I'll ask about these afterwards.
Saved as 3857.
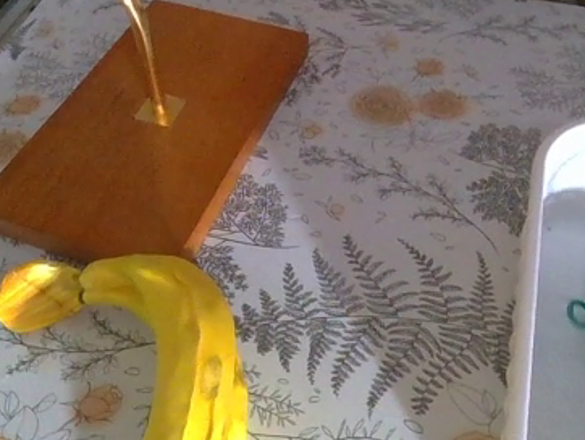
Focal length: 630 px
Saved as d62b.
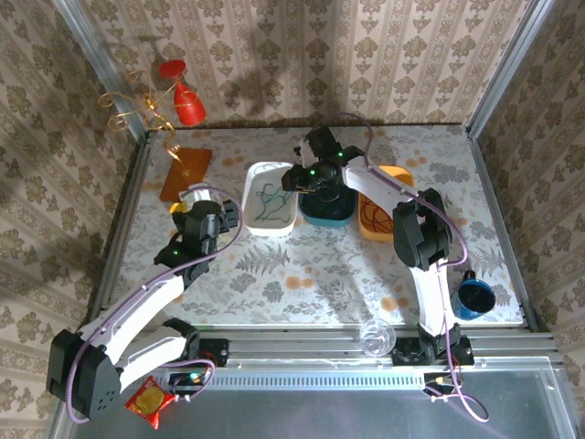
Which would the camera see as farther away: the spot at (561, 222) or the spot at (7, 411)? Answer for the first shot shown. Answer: spot at (561, 222)
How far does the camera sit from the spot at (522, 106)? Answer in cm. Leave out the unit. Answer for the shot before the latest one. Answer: 41.5
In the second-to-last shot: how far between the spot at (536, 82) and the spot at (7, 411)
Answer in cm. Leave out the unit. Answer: 37.6
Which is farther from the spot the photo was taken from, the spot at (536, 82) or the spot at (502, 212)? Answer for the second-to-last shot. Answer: spot at (536, 82)
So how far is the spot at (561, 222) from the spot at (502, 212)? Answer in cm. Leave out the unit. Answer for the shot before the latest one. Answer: 3.3
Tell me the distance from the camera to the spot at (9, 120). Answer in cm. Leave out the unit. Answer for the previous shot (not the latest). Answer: 40.5
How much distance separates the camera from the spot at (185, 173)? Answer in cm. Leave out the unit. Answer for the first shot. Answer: 35.4
